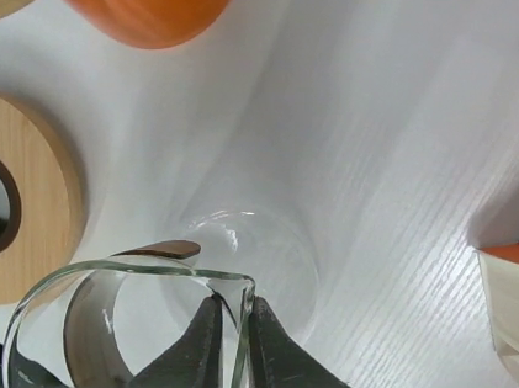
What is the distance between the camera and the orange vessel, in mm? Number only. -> 193
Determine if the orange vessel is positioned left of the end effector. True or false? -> true
